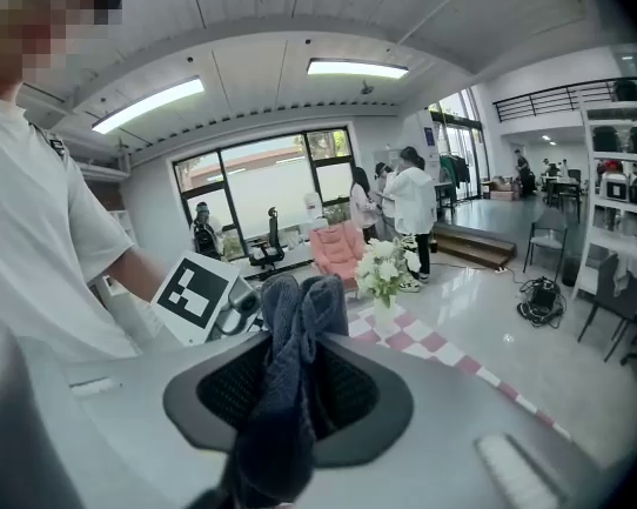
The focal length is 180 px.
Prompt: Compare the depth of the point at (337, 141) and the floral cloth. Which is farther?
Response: Not in view.

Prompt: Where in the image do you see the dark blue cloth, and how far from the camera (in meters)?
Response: (287, 375), 0.09 metres

